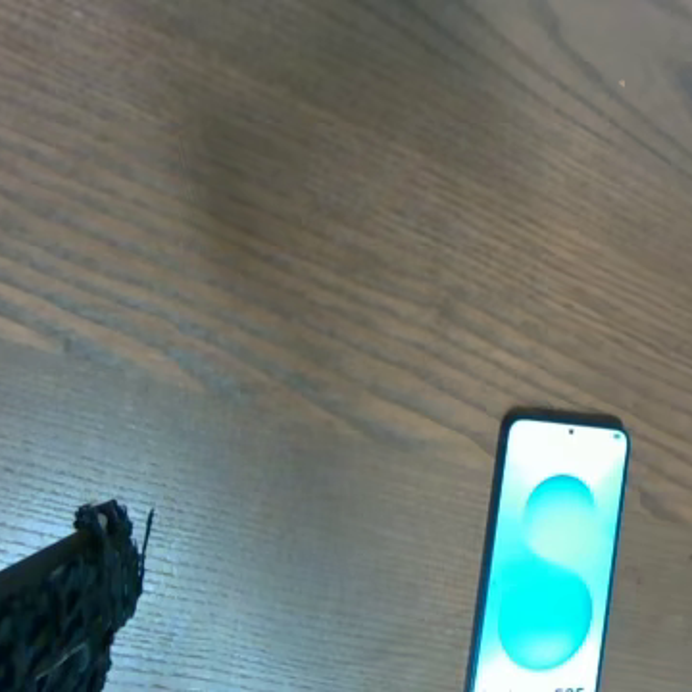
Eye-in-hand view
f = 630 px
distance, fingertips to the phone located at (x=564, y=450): 240 mm
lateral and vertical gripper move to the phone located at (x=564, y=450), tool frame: right 70 mm, down 119 mm
